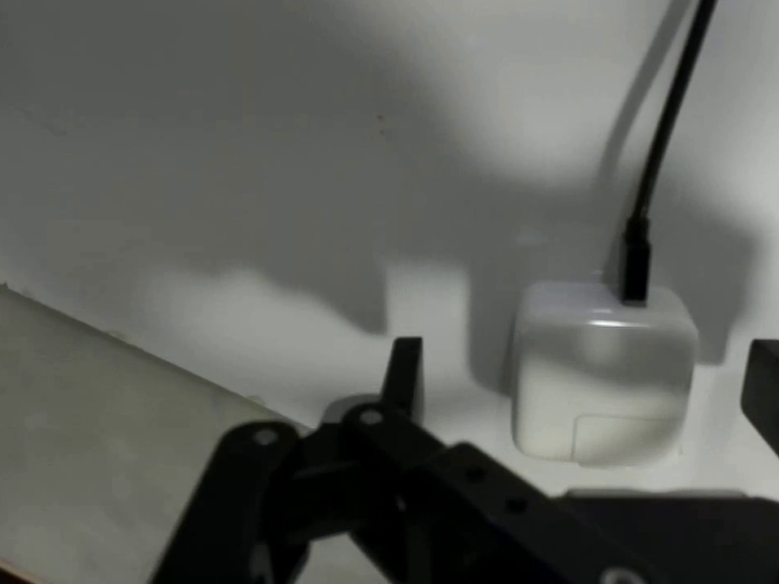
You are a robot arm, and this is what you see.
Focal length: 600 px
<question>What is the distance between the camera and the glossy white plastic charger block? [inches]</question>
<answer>roughly 6.1 inches</answer>
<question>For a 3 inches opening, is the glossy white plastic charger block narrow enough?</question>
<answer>yes</answer>
